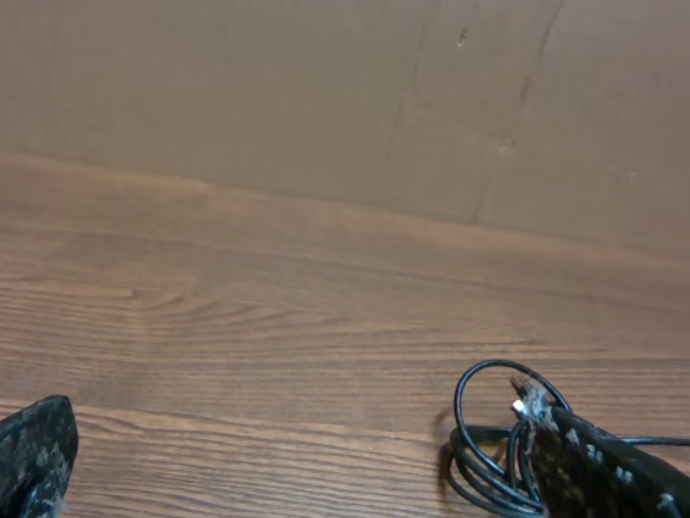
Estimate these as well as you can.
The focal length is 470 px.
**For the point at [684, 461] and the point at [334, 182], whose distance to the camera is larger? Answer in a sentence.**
Comparing the point at [334, 182] and the point at [684, 461], the more distant object is the point at [334, 182].

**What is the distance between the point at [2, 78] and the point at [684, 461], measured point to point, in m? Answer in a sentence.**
Going straight from the point at [2, 78] to the point at [684, 461] covers 0.757 metres.

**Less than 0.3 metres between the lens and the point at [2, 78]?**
no

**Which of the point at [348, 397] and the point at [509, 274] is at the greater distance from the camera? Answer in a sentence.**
Depth comparison of the point at [348, 397] and the point at [509, 274]: the farther is the point at [509, 274].

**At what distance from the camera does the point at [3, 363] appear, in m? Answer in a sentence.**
The photo places the point at [3, 363] at a depth of 0.283 metres.

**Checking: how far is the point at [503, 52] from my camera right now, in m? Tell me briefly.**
The depth at the point at [503, 52] is 0.571 metres.

